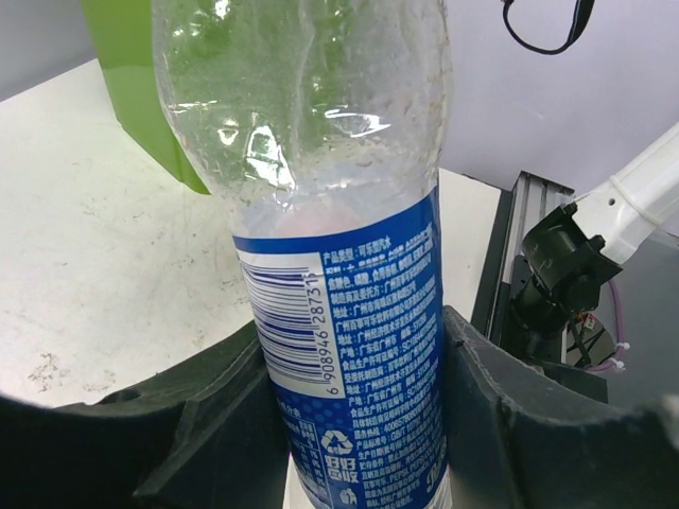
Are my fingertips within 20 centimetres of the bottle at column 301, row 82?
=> yes
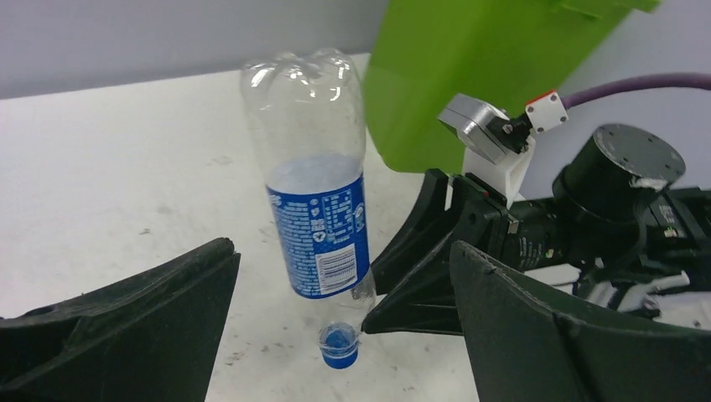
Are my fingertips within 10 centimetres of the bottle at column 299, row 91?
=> yes
